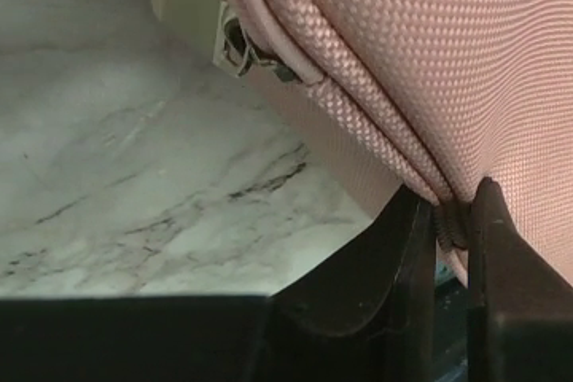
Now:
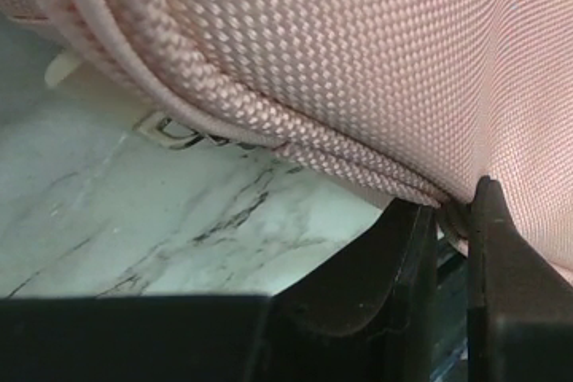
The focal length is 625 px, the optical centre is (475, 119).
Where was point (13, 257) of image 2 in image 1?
[64, 177]
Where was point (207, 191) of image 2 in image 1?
[249, 151]
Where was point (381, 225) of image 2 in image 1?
on the gripper
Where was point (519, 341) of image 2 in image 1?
on the gripper
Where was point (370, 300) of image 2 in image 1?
on the gripper
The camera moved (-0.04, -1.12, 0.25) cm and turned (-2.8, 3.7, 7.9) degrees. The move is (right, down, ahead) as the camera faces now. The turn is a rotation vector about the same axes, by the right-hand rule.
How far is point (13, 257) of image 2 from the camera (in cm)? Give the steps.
Same point in image 1: (64, 177)
Lens distortion: too large to triangulate
Depth ≈ 15.2 cm
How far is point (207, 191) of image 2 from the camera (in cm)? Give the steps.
Same point in image 1: (249, 151)
Lens distortion: small
Without the rotation = (249, 151) rotated by (2.8, -3.7, -7.9) degrees = (208, 155)
Disparity in y = 155 - 191 = -36 px
Pixels from centre = 155 - 119 = 36 px
Depth = (focal length * move down - pixels from centre * move ahead) / disparity = (625 * (-1.12) - 36 * 0.25) / (-36) = (-700 - 9) / (-36) = -709 / (-36) = 19.7 cm
